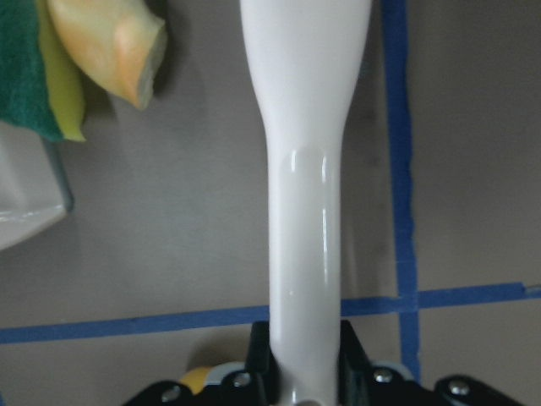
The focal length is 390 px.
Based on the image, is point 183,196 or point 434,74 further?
point 183,196

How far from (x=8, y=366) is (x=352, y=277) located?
198 millimetres

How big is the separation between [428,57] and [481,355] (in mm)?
150

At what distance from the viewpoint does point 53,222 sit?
0.621 feet

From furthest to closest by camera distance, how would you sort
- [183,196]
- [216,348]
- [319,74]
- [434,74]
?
[216,348] → [183,196] → [434,74] → [319,74]

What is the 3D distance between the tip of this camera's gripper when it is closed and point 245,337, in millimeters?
53

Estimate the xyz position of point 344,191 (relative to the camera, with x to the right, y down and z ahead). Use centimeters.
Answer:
(3.3, -0.6, 17.8)

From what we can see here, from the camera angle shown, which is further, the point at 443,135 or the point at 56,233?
the point at 56,233

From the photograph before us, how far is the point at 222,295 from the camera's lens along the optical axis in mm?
198

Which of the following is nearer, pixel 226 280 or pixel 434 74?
pixel 434 74

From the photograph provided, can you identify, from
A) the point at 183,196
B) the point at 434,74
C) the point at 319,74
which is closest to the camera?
the point at 319,74

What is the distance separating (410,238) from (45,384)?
216 mm

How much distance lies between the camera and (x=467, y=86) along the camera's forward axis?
6.39 inches

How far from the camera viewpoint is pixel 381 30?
0.518 feet

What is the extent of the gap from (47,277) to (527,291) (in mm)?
238

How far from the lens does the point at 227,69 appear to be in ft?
0.543

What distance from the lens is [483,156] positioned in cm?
17.1

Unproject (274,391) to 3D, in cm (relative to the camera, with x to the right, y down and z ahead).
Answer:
(0.1, 6.3, 13.1)

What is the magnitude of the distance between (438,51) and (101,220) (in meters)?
0.168

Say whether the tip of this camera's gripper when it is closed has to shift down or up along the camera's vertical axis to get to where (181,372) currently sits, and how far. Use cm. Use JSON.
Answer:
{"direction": "down", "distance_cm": 3.4}

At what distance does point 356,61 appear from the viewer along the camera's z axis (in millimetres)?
125

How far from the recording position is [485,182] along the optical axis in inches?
6.84

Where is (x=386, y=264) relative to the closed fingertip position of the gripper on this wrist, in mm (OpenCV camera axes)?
(43, -29, 28)

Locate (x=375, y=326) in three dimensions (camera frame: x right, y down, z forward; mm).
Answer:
(53, 62, 199)

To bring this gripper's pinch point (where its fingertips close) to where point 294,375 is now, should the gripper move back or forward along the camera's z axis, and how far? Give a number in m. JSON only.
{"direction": "back", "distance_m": 0.031}

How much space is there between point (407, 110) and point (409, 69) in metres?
0.016

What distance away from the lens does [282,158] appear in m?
0.125
